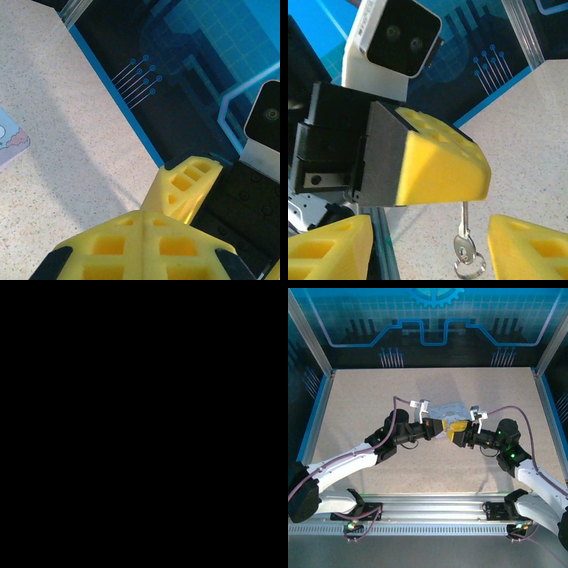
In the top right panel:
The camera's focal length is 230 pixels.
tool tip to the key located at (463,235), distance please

About 2.2 centimeters.

